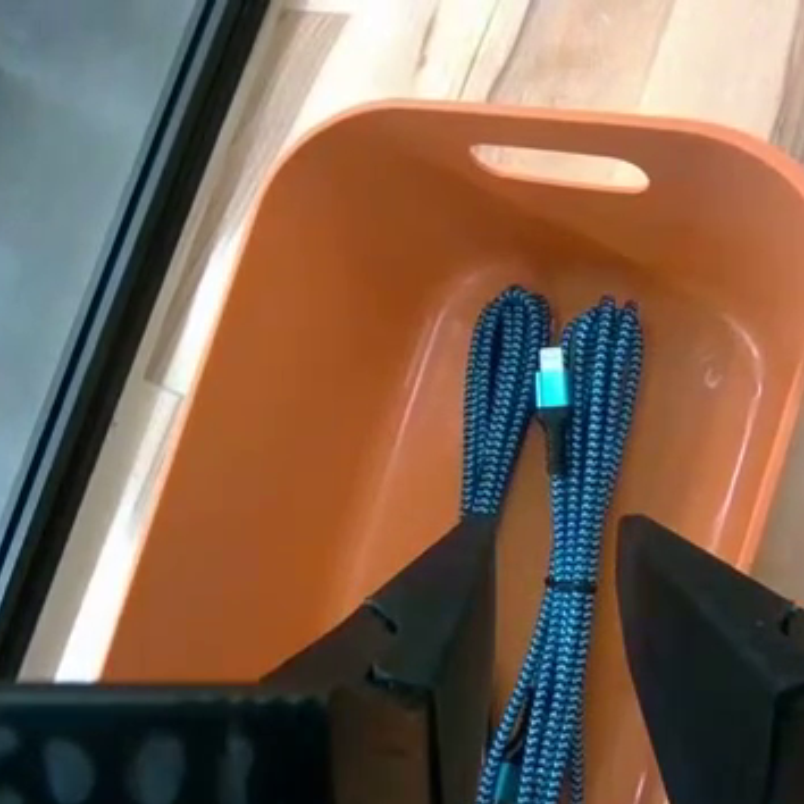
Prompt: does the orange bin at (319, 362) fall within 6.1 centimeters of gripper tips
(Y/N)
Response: N

